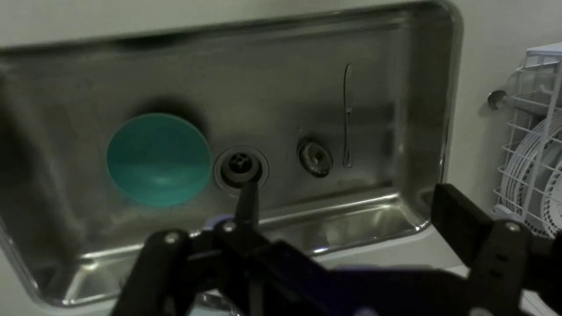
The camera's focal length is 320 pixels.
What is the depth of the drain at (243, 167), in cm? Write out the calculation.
Real size ~ 11.2 cm
Opposite edges: (215, 178), (266, 160)
Size in pixels = sqrt((266 - 215)**2 + (178 - 160)**2) = 54 px
Distance from the camera = focal length * real size / size in pixels = 320 * 11.2 / 54 = 66.4 cm
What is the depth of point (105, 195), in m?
0.628
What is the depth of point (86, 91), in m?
0.547
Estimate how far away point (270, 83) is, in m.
0.608
